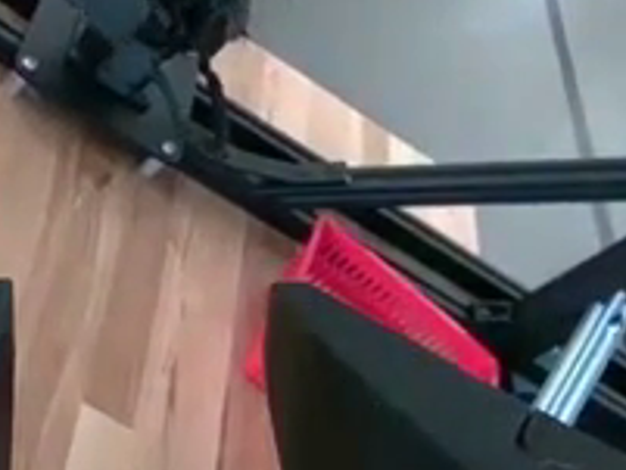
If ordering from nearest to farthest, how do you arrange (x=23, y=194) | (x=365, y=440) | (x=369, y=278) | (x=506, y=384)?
(x=365, y=440) → (x=23, y=194) → (x=369, y=278) → (x=506, y=384)

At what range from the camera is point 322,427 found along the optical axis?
9.4cm

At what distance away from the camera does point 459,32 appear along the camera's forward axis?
3.34 metres

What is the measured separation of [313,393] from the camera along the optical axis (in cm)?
9.5

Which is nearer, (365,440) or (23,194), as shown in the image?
(365,440)

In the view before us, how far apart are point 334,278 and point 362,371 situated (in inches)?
23.50

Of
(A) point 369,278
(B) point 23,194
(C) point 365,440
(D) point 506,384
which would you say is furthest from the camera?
(D) point 506,384

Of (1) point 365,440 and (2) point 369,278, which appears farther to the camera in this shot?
(2) point 369,278

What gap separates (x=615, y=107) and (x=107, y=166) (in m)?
3.29

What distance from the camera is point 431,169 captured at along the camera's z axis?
700mm

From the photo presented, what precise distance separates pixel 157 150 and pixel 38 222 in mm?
107

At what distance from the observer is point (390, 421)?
81mm

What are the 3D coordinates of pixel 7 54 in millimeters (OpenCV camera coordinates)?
(-194, -115, 620)

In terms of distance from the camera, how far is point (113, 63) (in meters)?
0.63

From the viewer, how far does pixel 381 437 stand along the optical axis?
82mm

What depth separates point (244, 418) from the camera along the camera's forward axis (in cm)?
60.9

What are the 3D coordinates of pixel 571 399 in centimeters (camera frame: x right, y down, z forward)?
(16.9, 11.1, 76.2)

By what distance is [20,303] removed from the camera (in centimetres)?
53.8

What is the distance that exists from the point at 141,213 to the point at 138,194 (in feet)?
0.05

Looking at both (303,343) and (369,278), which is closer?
(303,343)

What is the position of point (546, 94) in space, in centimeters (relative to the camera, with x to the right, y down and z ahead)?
(72.5, -45.9, 349.4)

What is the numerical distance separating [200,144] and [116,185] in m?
0.07

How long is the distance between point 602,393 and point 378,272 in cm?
26.1
